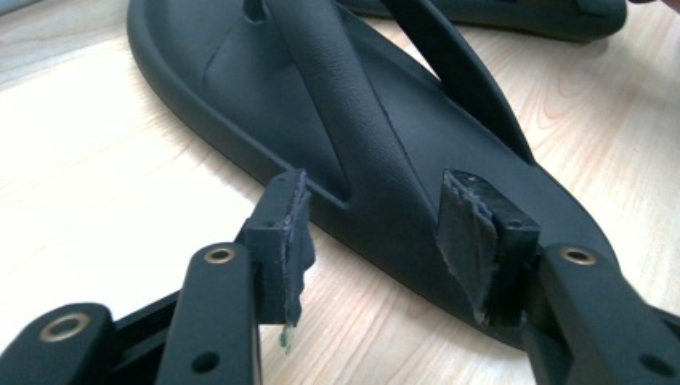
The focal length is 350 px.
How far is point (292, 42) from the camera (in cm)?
13.7
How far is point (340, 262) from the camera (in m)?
0.158
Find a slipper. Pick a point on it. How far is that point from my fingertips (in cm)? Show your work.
Where the fingertips would meet: at (371, 198), depth ≈ 11.2 cm
Slipper: at (300, 113), depth ≈ 15.6 cm
Ahead = object depth - fingertip depth = 15.6 - 11.2 = 4.4 cm
Right of the fingertips ≈ -2.8 cm
Down from the fingertips ≈ -3.8 cm
Straight-line distance = √(ahead² + right² + down²) = √(4.4² + (-2.8)² + (-3.8)²) = 6.5 cm
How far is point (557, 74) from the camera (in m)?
0.259
